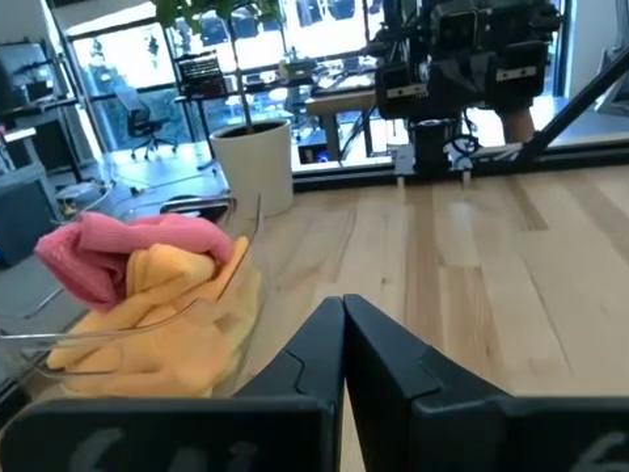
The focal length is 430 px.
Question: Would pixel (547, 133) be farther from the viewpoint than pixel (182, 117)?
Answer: No.

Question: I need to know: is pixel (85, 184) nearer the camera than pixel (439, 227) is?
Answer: No.

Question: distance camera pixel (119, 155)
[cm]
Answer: About 438.8 centimetres.

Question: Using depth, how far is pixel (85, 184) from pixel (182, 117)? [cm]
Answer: About 113.2 centimetres.

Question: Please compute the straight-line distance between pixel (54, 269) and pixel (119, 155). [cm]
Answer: About 459.2 centimetres.

